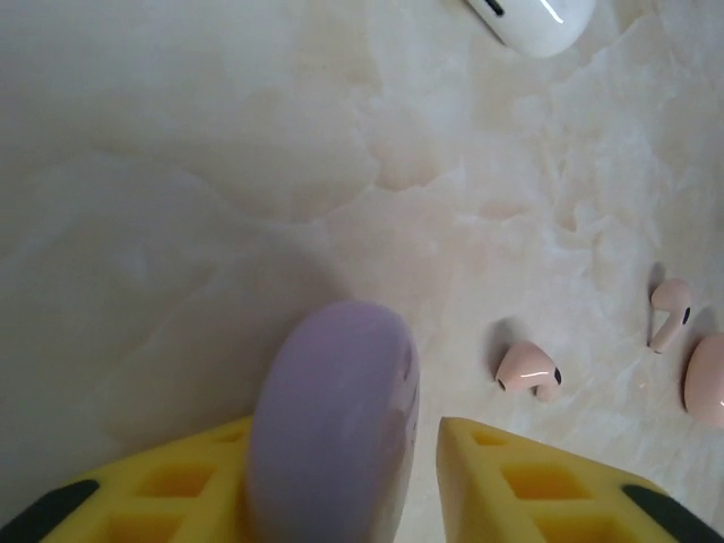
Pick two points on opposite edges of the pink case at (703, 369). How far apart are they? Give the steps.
Actual size ≈ 4.1 cm
Edges: (703, 338), (703, 422)
Size in pixels = 422 - 338 = 84 px
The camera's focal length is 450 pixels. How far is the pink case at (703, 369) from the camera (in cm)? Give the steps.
Depth = focal length * actual size / size in pixels = 450 * 4.1 / 84 = 22.0 cm
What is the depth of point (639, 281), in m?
0.19
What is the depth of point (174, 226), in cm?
8.0
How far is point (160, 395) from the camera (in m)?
0.08
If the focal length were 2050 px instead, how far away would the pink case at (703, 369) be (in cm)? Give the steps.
Depth = focal length * actual size / size in pixels = 2050 * 4.1 / 84 = 100.1 cm
